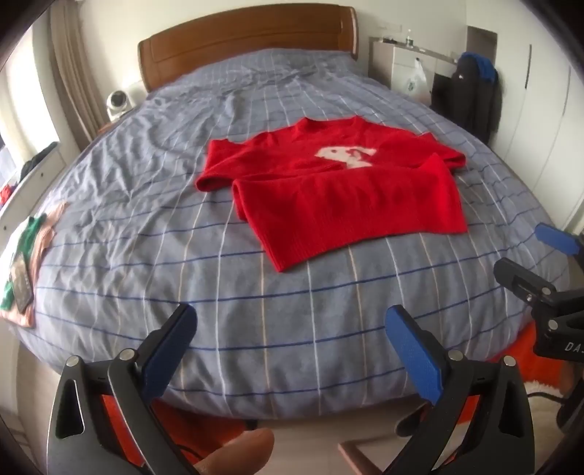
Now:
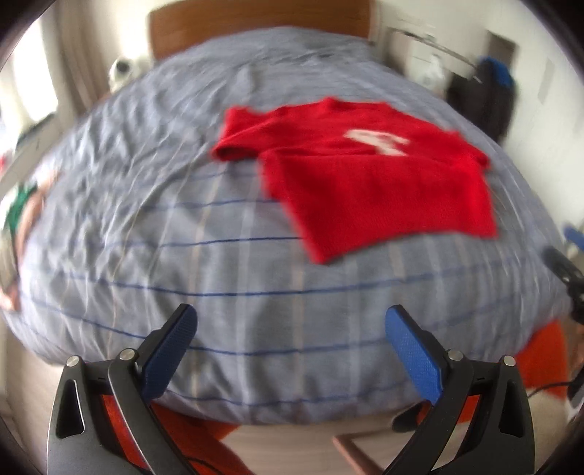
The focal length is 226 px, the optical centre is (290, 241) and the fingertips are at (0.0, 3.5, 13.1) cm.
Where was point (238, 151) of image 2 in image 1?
[217, 180]
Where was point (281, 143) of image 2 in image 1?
[253, 170]
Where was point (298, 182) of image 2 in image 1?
[264, 205]
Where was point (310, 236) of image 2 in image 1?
[270, 249]
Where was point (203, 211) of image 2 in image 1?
[189, 235]
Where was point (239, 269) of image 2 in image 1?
[216, 280]
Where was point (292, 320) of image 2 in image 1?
[259, 320]
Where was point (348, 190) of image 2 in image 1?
[309, 206]
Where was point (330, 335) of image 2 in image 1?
[292, 333]
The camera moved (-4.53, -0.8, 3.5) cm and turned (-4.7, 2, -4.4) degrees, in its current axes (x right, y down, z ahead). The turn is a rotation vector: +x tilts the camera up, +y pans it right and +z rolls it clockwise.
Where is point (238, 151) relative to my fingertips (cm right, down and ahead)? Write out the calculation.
Match in image 1: (217, 180)
Lens distortion: small
Without the rotation = (217, 180) rotated by (4.7, -2, 4.4) degrees = (212, 153)
Shift in x = 212 - 238 = -26 px
Pixels from centre = 212 - 290 = -78 px
Depth = (focal length · move right - pixels from centre · move ahead) / shift = (226 · (-4.53) - (-78) · 3.5) / (-26) = (-1023.78 - (-273)) / (-26) = -750.78 / (-26) = 28.9 cm
Right of the camera ≈ -7.3 cm
Down from the camera ≈ -12.5 cm
Offset = (right, down, depth) - fingertips = (-7.3, -12.5, 28.9) - (0.0, 3.5, 13.1) = (-7.3, -16.0, 15.8) cm
Would closing now pinch that exact spot? no
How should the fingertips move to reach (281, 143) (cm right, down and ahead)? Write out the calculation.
Match in image 1: (253, 170)
Lens distortion: small
Without the rotation = (253, 170) rotated by (4.7, -2, 4.4) degrees = (250, 145)
Shift in x = 250 - 281 = -31 px
Pixels from centre = 250 - 290 = -40 px
Depth = (focal length · move right - pixels from centre · move ahead) / shift = (226 · (-4.53) - (-40) · 3.5) / (-31) = (-1023.78 - (-140)) / (-31) = -883.78 / (-31) = 28.5 cm
Right of the camera ≈ -1.3 cm
Down from the camera ≈ -13.1 cm
Offset = (right, down, depth) - fingertips = (-1.3, -13.1, 28.5) - (0.0, 3.5, 13.1) = (-1.3, -16.6, 15.4) cm
Would closing now pinch that exact spot? no
